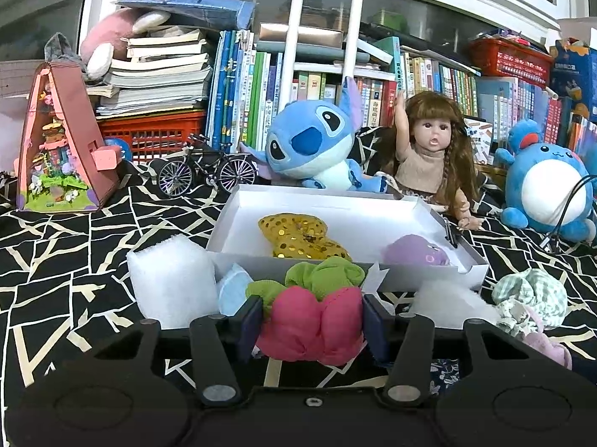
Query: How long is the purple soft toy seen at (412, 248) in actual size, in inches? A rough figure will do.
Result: 3
